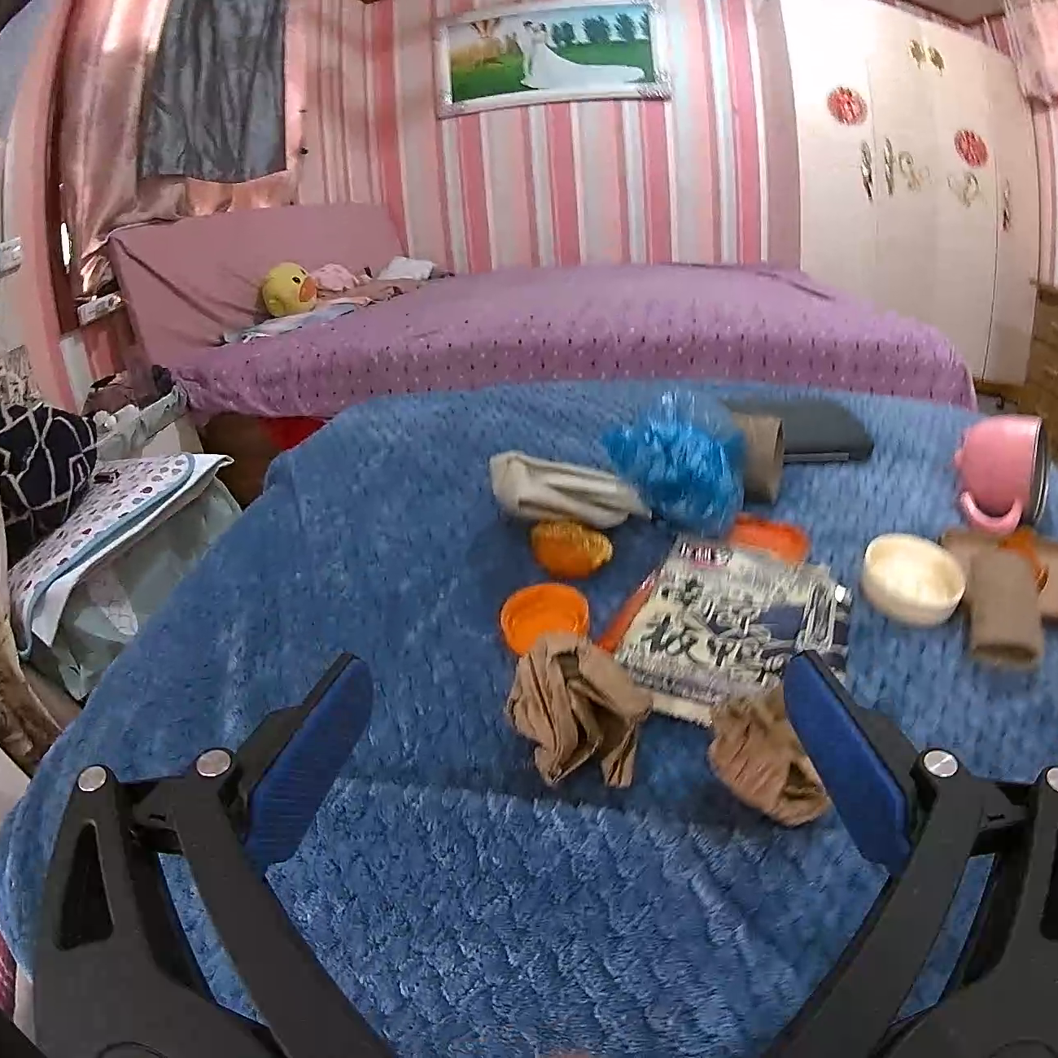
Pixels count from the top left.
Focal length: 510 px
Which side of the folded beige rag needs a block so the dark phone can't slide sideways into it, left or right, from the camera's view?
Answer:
right
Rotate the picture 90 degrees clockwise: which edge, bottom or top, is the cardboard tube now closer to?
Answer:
bottom
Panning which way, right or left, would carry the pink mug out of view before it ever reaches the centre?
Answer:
left
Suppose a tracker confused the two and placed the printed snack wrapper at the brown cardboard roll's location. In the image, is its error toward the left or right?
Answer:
right
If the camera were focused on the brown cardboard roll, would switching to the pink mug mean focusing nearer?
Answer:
no
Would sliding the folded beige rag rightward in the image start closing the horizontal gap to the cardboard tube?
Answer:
yes
